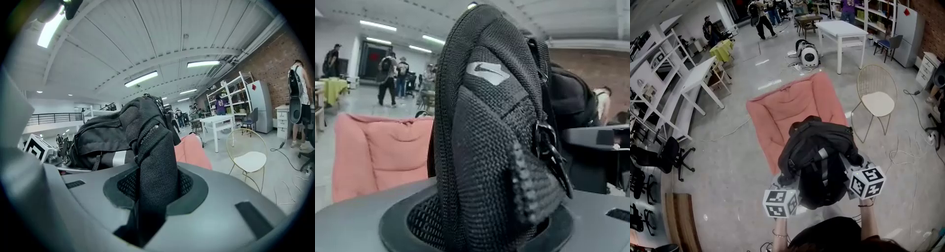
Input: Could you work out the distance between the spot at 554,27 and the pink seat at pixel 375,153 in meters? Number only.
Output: 3.99
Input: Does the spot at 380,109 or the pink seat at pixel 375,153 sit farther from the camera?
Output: spot at 380,109
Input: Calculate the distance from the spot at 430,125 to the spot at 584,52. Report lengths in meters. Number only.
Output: 3.80
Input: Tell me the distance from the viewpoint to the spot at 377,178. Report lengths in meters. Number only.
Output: 0.49
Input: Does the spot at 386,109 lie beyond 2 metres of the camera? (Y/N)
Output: Y
